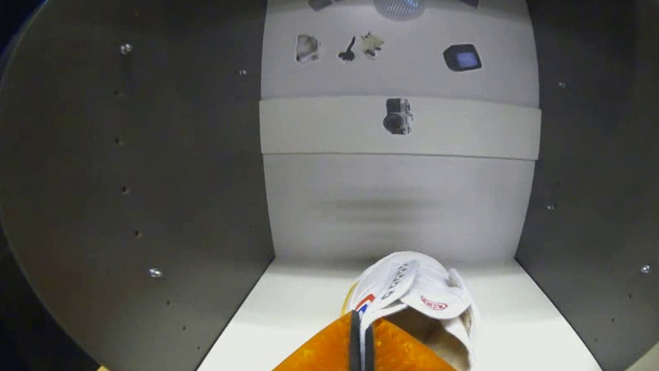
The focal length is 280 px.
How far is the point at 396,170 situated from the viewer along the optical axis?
1.044 ft

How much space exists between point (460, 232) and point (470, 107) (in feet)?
0.592

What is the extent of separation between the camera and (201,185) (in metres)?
0.224

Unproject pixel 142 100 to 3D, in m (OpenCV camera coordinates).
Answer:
(-0.126, -0.066, 0.145)

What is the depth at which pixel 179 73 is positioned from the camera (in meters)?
0.177

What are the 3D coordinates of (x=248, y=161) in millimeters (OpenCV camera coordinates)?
(-94, -32, 308)

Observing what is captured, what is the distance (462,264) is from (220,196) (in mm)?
310

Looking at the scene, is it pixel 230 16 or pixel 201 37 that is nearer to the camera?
pixel 201 37

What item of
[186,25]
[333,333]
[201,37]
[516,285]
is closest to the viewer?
[333,333]

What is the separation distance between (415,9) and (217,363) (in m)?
0.487

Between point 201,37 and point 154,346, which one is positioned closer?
point 154,346

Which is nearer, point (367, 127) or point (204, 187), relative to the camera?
point (204, 187)

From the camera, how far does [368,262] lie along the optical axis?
352mm

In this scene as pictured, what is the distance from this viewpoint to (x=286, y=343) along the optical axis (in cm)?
21.0

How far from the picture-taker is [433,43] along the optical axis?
27.8 centimetres

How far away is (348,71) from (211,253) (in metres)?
0.270

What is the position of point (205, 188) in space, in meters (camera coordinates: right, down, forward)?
(-0.111, 0.002, 0.228)

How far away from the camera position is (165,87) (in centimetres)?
16.5

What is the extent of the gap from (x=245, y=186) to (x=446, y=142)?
0.238 metres

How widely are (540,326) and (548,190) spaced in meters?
0.181

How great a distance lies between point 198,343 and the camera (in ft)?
0.599

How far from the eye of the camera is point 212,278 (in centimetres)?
22.8

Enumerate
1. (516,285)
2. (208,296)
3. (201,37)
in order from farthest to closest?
(516,285), (208,296), (201,37)
